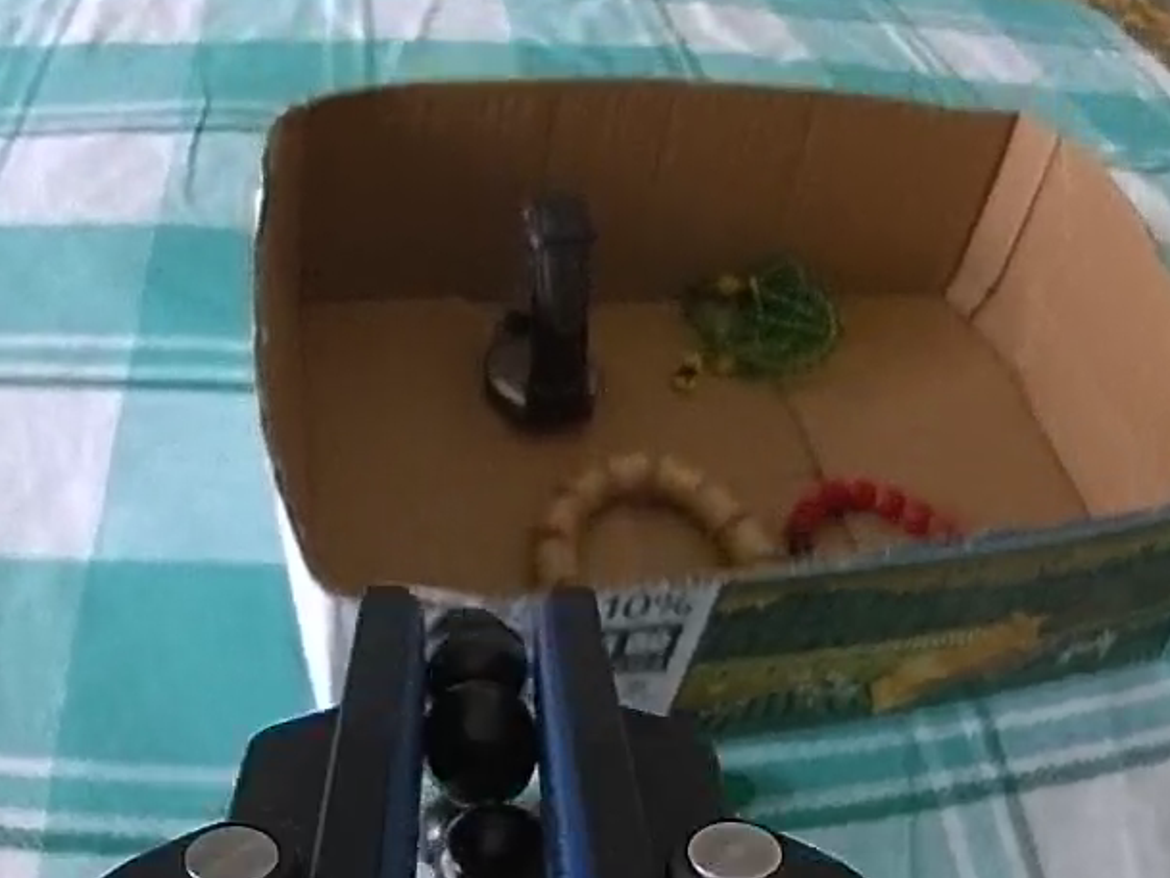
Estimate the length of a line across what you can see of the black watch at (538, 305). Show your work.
Actual size ≈ 7.7 cm
Opposite edges: (538, 196), (538, 431)
Apparent size = 431 - 196 = 235 px
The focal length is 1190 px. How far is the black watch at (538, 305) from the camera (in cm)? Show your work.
Depth = focal length * actual size / apparent size = 1190 * 7.7 / 235 = 39.0 cm
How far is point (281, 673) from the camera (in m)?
0.320
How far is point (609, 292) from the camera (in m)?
0.457
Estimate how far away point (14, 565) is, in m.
0.339
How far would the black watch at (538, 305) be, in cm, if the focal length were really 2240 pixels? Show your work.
Depth = focal length * actual size / apparent size = 2240 * 7.7 / 235 = 73.4 cm
